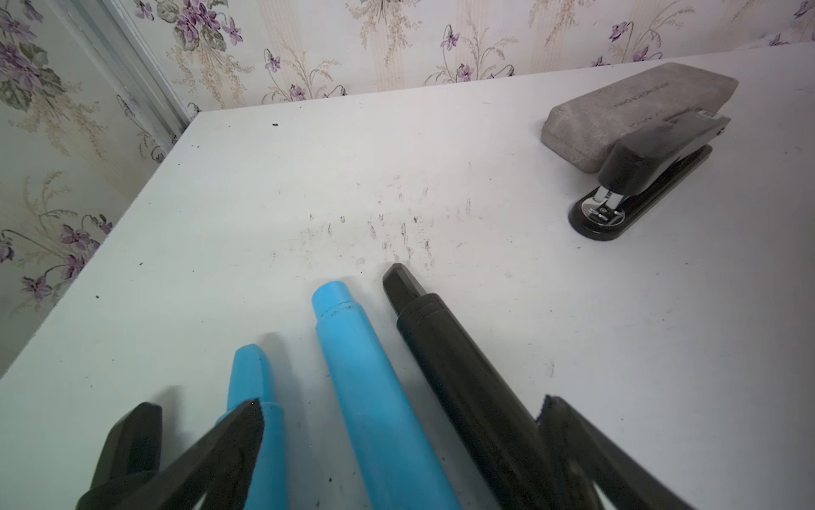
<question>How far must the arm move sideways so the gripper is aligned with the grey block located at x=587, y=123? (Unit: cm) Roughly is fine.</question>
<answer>right by 16 cm</answer>
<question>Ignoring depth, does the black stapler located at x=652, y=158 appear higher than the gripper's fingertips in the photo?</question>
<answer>yes</answer>
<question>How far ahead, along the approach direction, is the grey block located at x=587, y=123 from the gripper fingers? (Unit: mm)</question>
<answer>198 mm</answer>
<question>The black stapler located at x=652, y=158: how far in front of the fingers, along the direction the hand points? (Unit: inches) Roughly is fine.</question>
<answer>4 in</answer>
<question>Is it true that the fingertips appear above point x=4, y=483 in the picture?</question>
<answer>yes</answer>
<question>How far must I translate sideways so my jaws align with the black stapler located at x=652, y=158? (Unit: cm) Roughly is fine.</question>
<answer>right by 15 cm</answer>
